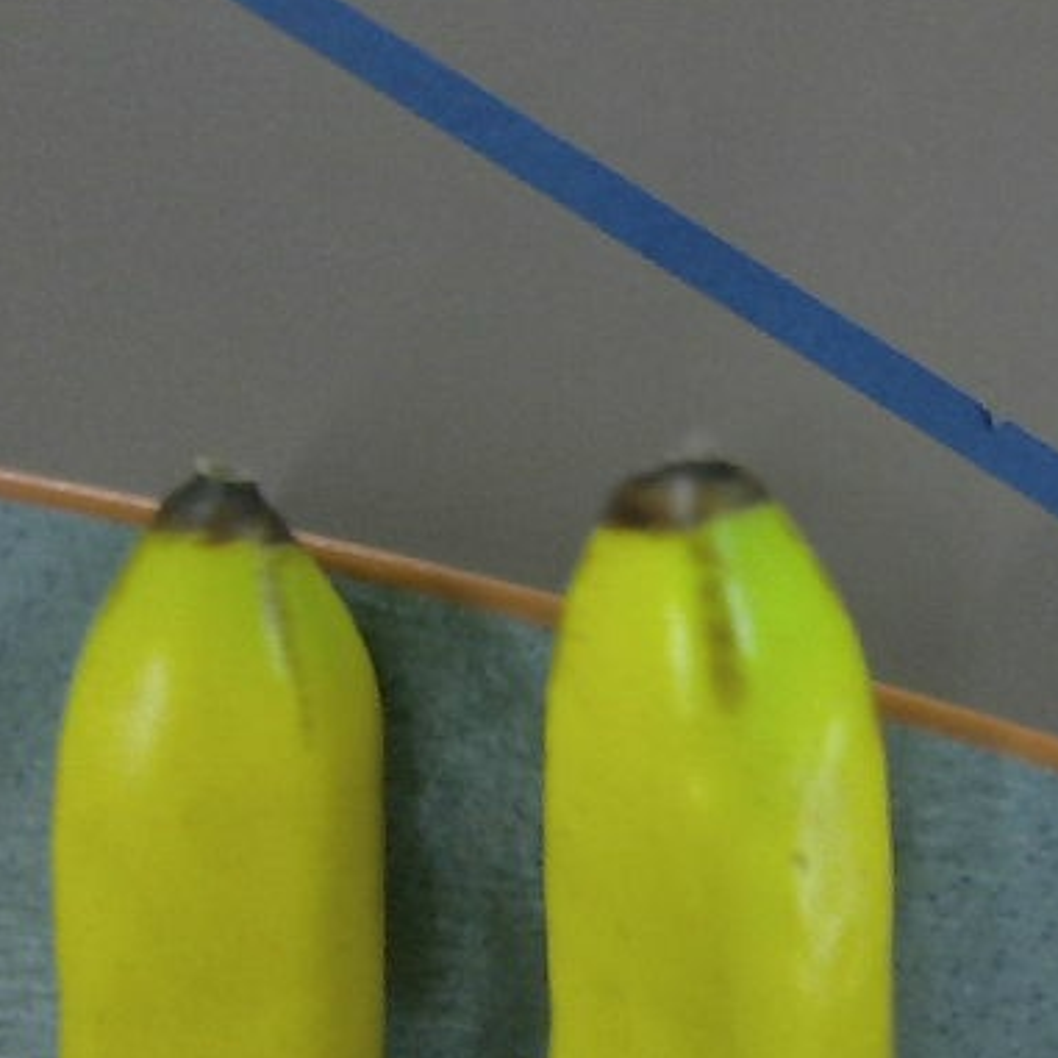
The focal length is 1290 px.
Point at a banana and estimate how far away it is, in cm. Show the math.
Pixel: (220, 759)
Opposite edges: (53, 890), (380, 894)
Span in the image = √((380 − 53)² + (894 − 890)²) = 327 px
True span ≈ 3.8 cm
Distance from the camera = focal length × true span ÷ span in the image = 1290 × 3.8 ÷ 327 = 15.0 cm
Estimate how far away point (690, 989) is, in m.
0.15
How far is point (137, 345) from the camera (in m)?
0.22
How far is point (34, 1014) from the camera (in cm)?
17.6
